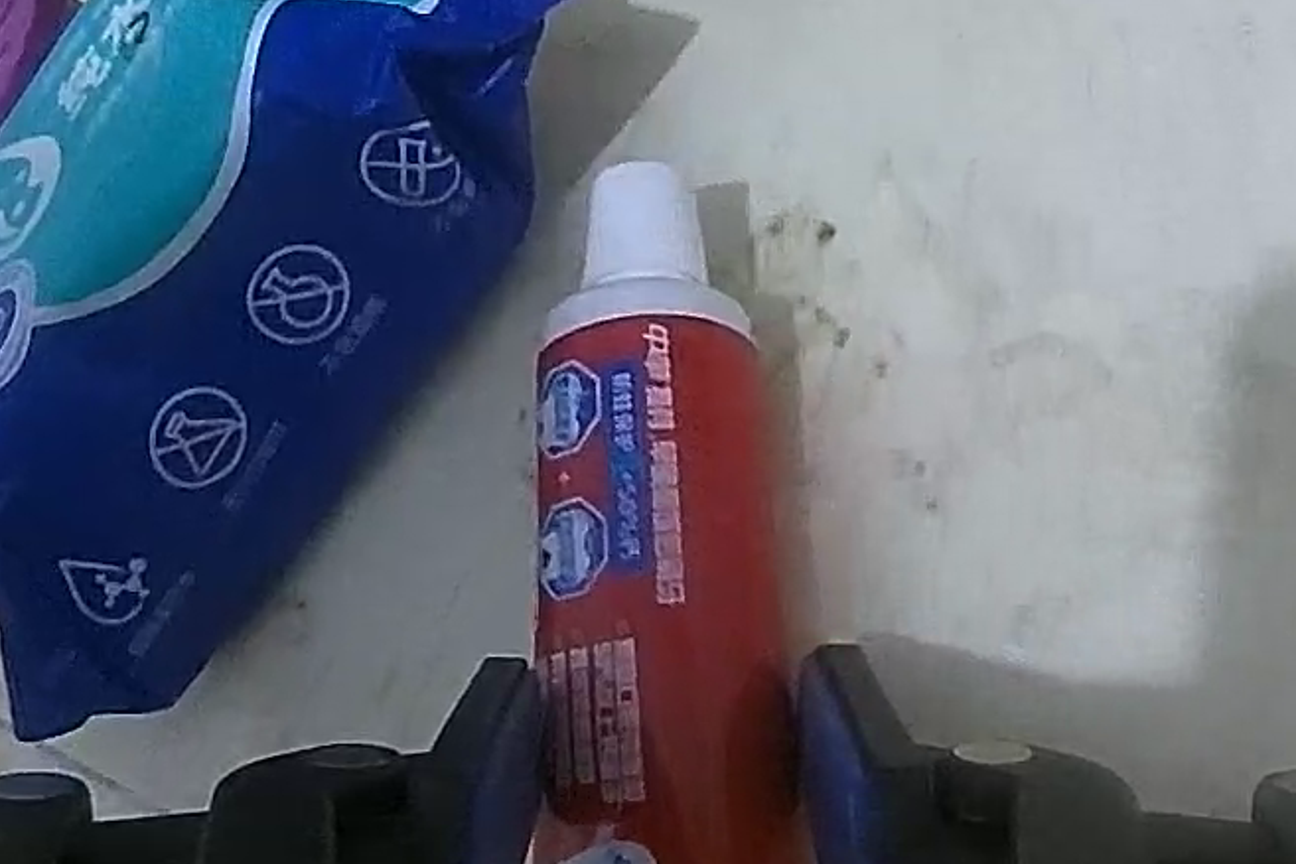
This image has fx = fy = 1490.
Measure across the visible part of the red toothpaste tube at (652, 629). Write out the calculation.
True span ≈ 2.4 cm
Opposite edges: (538, 634), (782, 624)
Apparent span = √((782 − 538)² + (634 − 624)²) = 244 px
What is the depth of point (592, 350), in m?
0.158
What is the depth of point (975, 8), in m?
0.204
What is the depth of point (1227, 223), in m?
0.171
